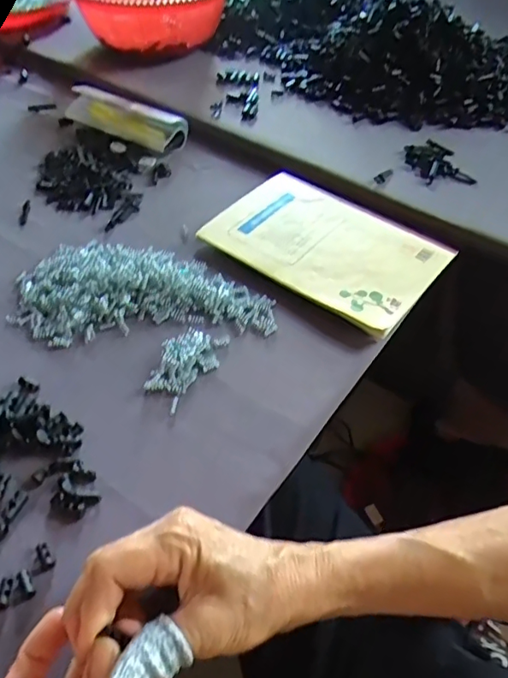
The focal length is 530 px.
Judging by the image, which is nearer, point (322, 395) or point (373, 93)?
point (322, 395)

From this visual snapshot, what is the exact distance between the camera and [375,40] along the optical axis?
71.6 cm

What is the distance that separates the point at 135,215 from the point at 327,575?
0.41 metres

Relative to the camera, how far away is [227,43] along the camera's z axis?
0.81 meters

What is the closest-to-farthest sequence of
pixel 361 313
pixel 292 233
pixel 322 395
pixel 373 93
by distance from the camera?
pixel 322 395 → pixel 361 313 → pixel 292 233 → pixel 373 93

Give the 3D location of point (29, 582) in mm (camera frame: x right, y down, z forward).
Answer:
(-131, 142, 313)

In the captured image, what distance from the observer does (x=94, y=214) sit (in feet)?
1.83

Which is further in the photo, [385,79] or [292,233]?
[385,79]

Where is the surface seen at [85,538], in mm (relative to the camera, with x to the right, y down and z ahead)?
(-105, 124, 333)

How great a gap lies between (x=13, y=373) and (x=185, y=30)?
59.7 cm

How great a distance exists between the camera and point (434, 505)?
29.00 inches

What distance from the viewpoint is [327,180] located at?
1.892 ft

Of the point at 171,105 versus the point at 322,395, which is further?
the point at 171,105

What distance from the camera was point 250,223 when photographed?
528mm

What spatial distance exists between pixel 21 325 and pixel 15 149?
0.988 feet

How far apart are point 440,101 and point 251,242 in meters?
0.36

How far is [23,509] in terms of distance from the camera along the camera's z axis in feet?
1.13

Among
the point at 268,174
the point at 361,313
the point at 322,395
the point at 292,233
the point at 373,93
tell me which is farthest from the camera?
the point at 373,93

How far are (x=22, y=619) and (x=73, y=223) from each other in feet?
1.23

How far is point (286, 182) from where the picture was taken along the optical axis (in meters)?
0.58

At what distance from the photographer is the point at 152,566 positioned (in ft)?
0.83

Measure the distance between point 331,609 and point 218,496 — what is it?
107 millimetres

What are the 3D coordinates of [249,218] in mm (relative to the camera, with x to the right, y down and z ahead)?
(-5, -120, 533)
